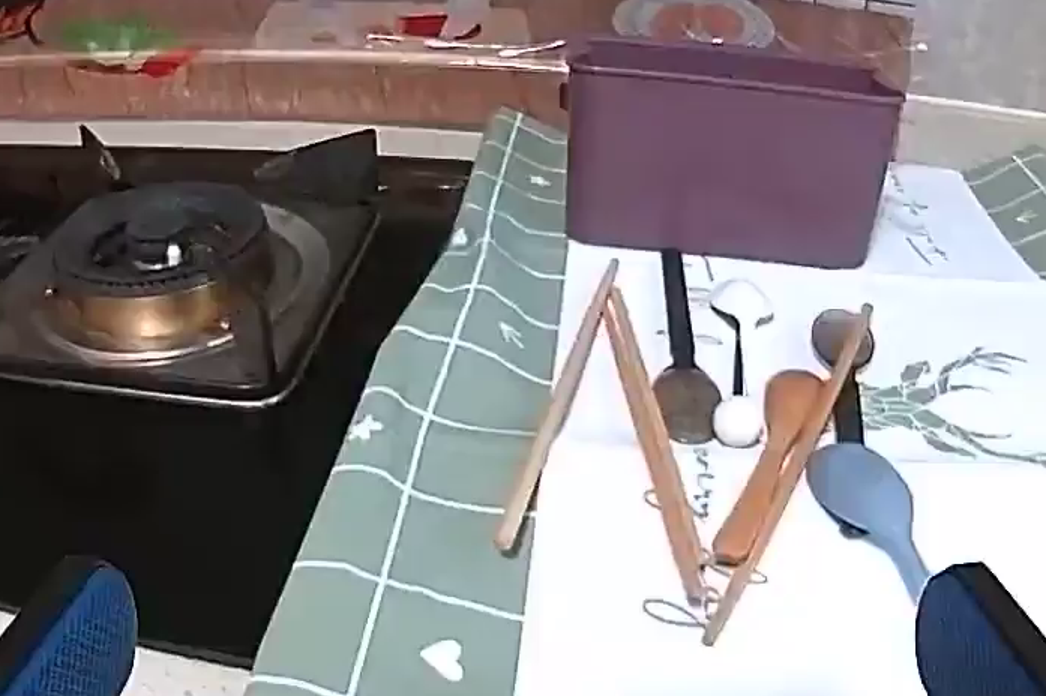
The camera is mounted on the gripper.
the purple holder box physical width ... 0.179 metres
the purple holder box camera depth ... 0.492 metres
